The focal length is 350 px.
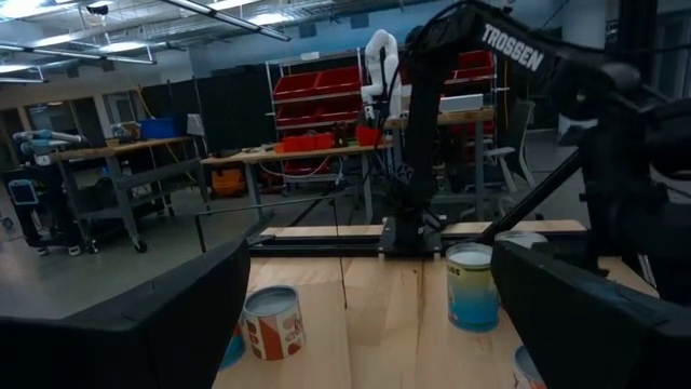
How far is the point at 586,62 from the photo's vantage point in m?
0.365

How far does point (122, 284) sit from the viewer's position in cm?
256.0

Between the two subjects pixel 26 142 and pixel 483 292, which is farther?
pixel 26 142

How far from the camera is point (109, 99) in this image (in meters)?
4.829

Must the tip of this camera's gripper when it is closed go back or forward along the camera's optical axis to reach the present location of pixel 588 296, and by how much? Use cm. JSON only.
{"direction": "back", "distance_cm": 3.8}

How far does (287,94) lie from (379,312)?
335.2 cm

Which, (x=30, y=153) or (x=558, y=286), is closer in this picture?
(x=558, y=286)

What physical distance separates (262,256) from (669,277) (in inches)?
26.17

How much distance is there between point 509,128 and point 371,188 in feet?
4.149

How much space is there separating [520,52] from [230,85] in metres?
3.975

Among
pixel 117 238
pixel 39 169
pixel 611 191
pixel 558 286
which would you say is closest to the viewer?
pixel 558 286

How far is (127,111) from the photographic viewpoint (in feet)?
16.019

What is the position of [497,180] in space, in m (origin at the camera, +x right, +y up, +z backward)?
(1.192, 0.133, -2.784)

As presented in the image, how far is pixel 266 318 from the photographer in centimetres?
37.3

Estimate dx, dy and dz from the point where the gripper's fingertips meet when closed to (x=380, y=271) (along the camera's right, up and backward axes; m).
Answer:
(0.051, -0.119, -0.545)

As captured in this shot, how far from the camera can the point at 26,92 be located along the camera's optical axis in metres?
4.626

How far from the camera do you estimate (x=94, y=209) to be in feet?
11.003

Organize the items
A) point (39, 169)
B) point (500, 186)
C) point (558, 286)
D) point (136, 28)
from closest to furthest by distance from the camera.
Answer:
point (558, 286) < point (500, 186) < point (39, 169) < point (136, 28)

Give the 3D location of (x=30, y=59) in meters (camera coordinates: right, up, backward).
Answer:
(-4.189, 1.817, -4.573)

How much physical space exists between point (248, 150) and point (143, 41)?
9.031 ft

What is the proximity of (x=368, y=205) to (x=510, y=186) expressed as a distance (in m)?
1.173

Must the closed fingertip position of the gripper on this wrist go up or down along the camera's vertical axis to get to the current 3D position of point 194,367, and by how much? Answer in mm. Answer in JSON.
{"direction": "down", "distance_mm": 17}

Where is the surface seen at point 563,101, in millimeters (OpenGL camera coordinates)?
(235, 105, -378)

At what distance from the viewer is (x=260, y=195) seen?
3711 mm

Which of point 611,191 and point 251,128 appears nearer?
point 611,191

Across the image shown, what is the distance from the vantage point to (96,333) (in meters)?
0.048

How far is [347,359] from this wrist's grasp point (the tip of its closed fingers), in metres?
0.308
